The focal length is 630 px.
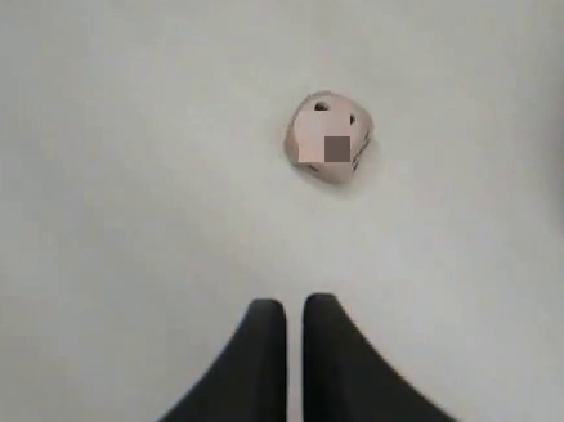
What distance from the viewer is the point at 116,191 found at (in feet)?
0.941

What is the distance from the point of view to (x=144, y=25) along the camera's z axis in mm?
304

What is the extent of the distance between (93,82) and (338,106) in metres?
0.120

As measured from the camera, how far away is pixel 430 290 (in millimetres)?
261

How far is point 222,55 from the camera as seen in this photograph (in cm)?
29.6

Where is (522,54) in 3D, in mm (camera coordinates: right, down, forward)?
(104, -68, 278)

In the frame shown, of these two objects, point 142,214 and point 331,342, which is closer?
point 331,342

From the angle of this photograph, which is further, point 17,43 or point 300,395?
point 17,43

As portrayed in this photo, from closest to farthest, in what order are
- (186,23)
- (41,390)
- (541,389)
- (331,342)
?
(331,342) → (541,389) → (41,390) → (186,23)

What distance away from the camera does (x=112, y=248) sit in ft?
0.923

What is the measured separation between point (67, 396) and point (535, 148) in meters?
0.222

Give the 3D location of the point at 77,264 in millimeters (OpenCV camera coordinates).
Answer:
(-91, 24, 282)

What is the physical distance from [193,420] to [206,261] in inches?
7.89

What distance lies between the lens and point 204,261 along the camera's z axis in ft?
0.901

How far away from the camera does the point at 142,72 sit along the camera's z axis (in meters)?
0.299

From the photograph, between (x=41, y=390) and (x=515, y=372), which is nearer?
(x=515, y=372)

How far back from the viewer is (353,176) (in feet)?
0.899

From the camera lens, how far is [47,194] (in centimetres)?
29.1

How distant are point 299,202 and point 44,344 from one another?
0.126m

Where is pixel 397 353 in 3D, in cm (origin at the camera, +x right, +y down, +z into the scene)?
(4.6, 5.7, 25.7)

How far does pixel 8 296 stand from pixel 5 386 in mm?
38

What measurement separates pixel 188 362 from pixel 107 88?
0.437 feet

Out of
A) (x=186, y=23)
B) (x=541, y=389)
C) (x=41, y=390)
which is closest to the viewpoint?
(x=541, y=389)
